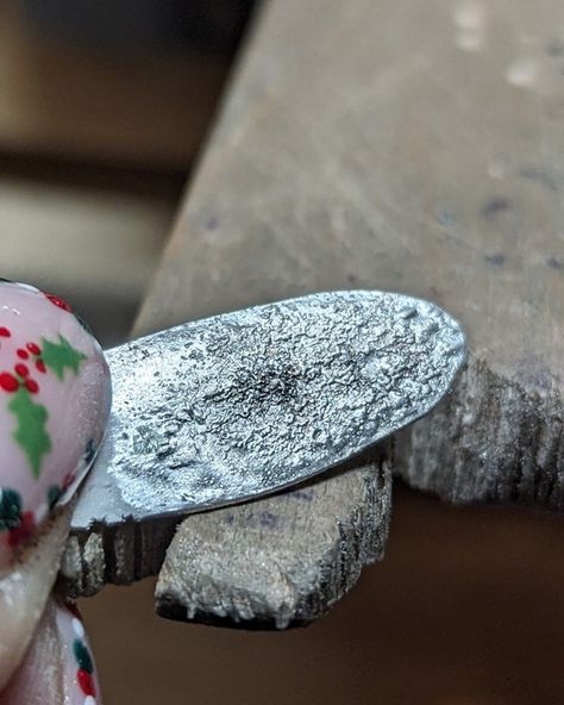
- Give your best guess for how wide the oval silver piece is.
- 1.0 centimetres
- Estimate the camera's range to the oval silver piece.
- 8.2 centimetres
